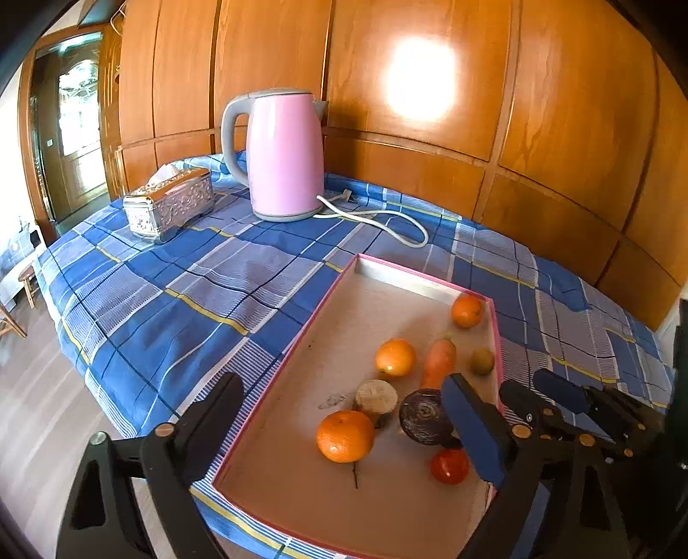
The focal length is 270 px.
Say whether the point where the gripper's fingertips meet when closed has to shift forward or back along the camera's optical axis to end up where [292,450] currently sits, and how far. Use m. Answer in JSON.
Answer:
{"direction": "forward", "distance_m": 0.043}

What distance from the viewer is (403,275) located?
0.33 metres

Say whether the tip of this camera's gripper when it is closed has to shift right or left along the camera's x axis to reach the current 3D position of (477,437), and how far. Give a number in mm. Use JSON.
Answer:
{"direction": "right", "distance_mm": 47}

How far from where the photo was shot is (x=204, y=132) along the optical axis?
62.5 centimetres

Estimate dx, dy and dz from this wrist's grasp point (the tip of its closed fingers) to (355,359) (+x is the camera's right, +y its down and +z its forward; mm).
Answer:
(14, 22, 117)

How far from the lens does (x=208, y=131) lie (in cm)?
62.0

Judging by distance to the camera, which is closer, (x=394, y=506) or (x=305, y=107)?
(x=394, y=506)

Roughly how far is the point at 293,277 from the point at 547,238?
55.1cm

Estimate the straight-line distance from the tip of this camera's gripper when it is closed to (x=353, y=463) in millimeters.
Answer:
97

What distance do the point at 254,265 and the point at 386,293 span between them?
0.18 m

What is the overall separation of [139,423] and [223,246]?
296 millimetres

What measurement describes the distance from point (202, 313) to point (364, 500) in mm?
251

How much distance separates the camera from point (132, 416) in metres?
0.17

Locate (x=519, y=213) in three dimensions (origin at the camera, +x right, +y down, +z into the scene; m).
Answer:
(0.388, -0.188, 0.459)

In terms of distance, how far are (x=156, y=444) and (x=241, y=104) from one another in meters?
0.50

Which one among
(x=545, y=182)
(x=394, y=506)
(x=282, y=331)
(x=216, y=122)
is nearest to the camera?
(x=394, y=506)

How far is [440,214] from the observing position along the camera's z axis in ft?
1.73

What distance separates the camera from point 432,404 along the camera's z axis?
6.70 inches

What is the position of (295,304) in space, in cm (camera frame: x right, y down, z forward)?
(-5.2, 0.5, 29.9)

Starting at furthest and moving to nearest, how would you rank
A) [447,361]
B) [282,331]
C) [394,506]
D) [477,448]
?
[282,331]
[447,361]
[394,506]
[477,448]

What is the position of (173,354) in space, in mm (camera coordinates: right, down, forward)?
(-168, 54, 222)

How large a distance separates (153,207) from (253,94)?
10.26 inches

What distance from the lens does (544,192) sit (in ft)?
1.33

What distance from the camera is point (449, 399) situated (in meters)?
0.10

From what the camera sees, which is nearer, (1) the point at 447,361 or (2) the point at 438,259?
(1) the point at 447,361

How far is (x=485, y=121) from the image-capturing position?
38.0 cm

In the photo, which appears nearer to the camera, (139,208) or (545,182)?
(139,208)
